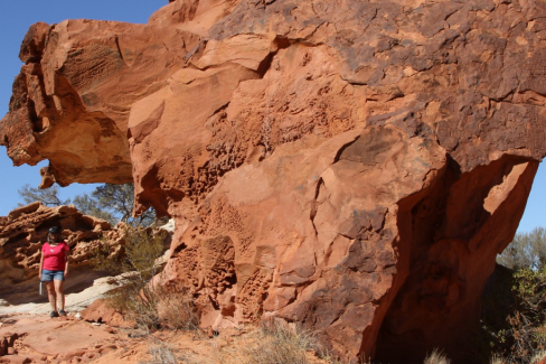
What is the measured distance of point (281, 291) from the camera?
6.43m

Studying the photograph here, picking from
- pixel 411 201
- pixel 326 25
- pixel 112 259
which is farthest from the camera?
pixel 112 259

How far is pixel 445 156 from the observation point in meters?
6.63

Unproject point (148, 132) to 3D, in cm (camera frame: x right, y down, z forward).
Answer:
(-161, -64, 833)

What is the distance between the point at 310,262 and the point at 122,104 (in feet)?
15.0

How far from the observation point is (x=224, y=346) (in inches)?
247

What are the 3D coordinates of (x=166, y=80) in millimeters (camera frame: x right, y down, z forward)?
(-1471, -1404, 8867)

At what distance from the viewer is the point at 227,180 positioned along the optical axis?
7471 millimetres

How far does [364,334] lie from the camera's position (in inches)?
241

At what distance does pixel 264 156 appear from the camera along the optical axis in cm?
754

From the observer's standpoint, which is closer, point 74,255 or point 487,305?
point 487,305

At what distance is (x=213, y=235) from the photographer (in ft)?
24.0

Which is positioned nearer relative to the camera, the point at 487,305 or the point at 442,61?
the point at 442,61

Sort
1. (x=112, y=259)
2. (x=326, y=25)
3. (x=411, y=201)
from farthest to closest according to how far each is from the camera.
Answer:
(x=112, y=259), (x=326, y=25), (x=411, y=201)

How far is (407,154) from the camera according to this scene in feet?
21.6

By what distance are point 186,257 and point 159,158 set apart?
134cm

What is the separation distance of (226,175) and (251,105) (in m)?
0.93

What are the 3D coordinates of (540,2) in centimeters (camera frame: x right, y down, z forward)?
(313, -209, 750)

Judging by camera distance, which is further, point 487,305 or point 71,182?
point 71,182

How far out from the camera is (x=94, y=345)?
7.02 m

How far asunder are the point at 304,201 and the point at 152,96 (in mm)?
3112

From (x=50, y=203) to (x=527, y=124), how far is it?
1937 cm

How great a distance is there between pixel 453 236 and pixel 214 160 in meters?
2.90
